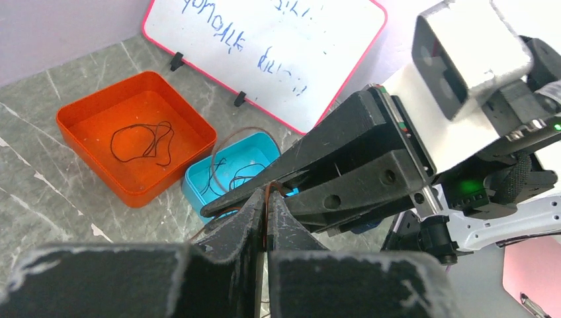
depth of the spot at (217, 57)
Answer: 592 millimetres
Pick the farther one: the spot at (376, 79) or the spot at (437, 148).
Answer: the spot at (376, 79)
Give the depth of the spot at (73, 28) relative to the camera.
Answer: 493 millimetres
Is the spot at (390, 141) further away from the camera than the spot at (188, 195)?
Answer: no
